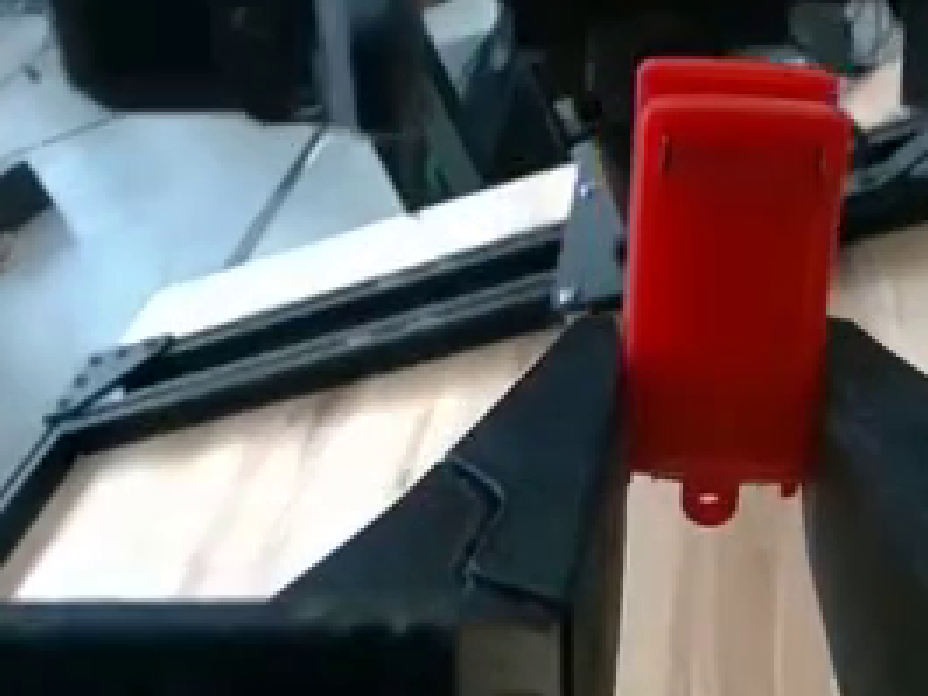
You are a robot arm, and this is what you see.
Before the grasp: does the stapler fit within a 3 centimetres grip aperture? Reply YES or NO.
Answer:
YES
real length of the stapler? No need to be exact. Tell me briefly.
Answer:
Looks like 4 centimetres.
